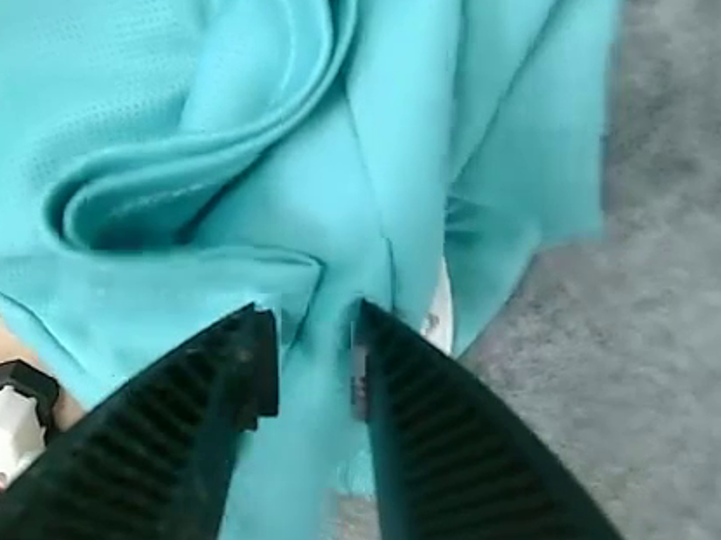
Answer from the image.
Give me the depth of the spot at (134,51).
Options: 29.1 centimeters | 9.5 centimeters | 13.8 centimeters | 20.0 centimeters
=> 13.8 centimeters
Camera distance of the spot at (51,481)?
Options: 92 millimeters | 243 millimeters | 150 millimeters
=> 92 millimeters
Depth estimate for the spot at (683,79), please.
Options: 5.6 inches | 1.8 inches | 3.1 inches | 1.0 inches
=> 5.6 inches
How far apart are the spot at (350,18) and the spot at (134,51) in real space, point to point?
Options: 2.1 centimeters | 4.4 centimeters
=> 4.4 centimeters
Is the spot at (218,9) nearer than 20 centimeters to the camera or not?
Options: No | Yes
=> Yes
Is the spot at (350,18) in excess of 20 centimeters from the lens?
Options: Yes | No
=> No
